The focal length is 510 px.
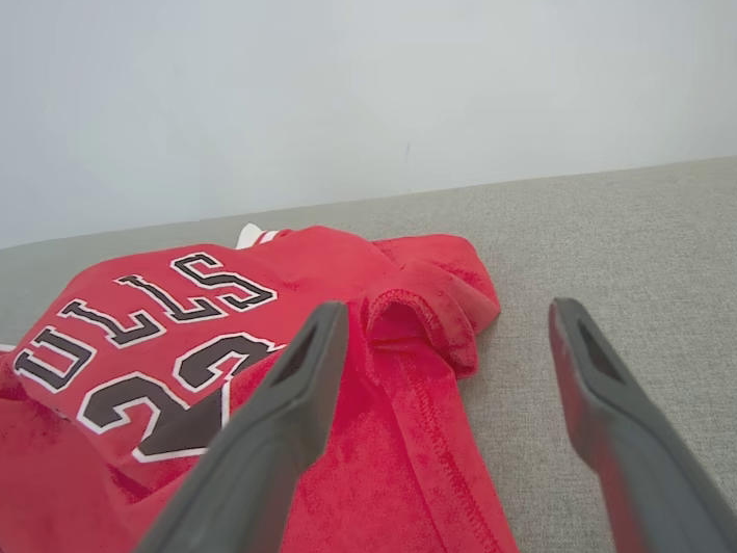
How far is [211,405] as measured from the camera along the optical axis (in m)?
0.235

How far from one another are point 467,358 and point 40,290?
412 mm

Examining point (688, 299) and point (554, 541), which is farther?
point (688, 299)

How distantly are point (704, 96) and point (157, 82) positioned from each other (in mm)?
664

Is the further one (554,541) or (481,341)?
(481,341)

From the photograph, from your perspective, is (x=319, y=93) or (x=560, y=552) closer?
(x=560, y=552)

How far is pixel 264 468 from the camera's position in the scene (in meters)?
0.075

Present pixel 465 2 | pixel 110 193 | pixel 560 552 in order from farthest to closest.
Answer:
1. pixel 110 193
2. pixel 465 2
3. pixel 560 552

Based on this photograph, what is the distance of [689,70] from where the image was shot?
0.505 meters

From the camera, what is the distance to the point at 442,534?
0.181 metres

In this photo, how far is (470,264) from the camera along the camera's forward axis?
0.292 meters

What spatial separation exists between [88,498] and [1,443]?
0.070m

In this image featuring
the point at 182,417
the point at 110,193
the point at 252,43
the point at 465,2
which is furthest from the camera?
the point at 110,193

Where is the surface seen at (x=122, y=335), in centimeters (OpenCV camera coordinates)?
(-12.2, 3.0, 27.9)

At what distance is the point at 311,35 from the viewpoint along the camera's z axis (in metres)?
0.620

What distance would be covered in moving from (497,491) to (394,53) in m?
0.532

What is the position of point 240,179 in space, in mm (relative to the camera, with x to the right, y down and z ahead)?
(-168, -131, 740)

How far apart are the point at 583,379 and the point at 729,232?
293 millimetres

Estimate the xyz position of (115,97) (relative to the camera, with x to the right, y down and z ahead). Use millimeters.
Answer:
(-322, -233, 737)

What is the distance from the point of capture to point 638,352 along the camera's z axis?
0.227 meters

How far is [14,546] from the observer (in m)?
0.228

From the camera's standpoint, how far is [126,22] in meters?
0.682

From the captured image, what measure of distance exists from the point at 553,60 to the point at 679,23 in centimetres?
13.5
